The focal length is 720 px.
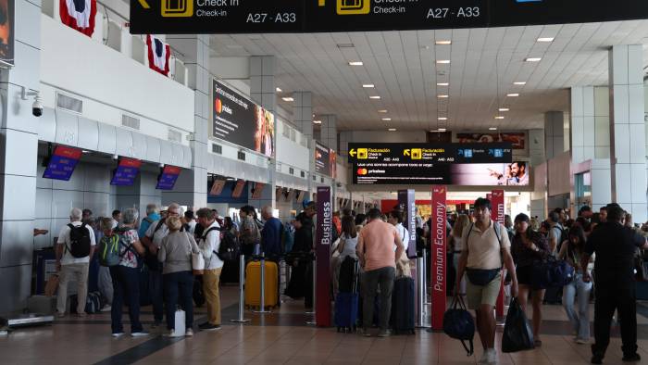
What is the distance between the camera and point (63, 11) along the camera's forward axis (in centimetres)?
1100

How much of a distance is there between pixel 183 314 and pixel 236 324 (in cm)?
117

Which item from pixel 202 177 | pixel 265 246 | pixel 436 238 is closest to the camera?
pixel 436 238

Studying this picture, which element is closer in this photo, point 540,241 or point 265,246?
point 540,241

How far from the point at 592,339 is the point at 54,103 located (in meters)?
8.01

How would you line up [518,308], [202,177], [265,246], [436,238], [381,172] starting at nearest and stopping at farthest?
[518,308] → [436,238] → [265,246] → [202,177] → [381,172]

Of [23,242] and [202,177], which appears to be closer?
[23,242]

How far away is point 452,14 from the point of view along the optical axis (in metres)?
7.24

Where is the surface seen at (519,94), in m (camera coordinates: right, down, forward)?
(7.20, -3.25, 26.53)

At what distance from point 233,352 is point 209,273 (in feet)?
5.52

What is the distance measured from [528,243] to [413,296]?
168 centimetres

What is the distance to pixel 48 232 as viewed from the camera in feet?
43.8

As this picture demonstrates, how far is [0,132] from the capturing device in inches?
367

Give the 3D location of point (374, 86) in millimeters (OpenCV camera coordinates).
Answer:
(1744, -3311, 24922)

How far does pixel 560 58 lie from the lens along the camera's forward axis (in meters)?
20.4

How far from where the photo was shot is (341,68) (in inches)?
864

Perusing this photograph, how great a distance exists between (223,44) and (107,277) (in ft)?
32.8

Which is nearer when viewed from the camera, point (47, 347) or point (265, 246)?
point (47, 347)

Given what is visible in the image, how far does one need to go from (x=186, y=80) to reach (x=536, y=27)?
815cm

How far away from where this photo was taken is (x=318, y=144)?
2833cm

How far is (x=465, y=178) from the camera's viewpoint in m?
26.7

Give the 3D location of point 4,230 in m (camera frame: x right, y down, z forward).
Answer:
(-4.18, 0.62, 9.41)

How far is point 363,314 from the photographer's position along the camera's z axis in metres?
8.81
